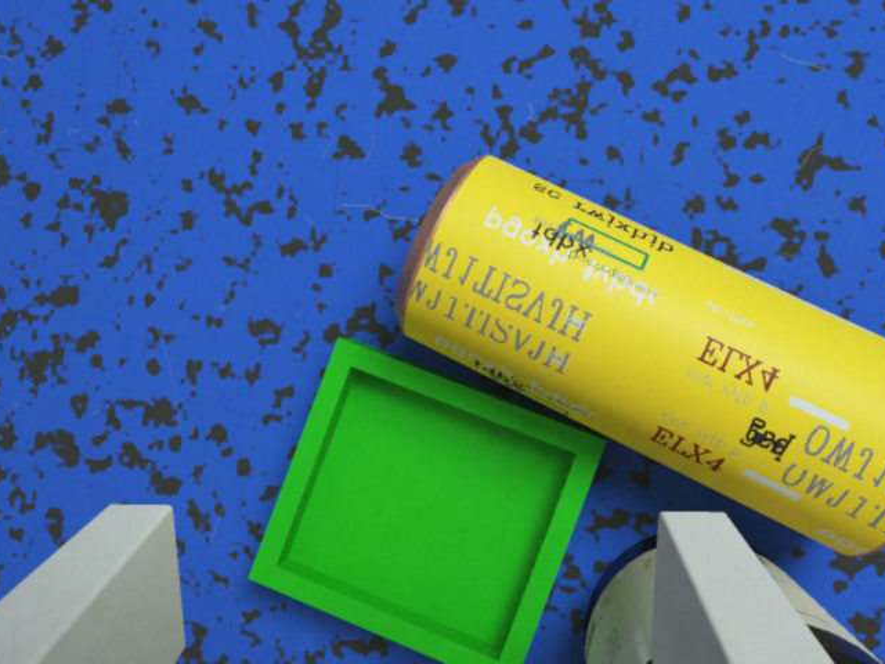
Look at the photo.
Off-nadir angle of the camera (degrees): 9°
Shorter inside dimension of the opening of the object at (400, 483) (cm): 6.1 cm
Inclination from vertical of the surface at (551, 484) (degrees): 90°
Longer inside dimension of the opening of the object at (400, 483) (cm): 6.8 cm
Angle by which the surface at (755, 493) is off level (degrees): 58°
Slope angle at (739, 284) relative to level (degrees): 54°
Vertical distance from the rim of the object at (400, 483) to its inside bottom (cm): 1.0 cm
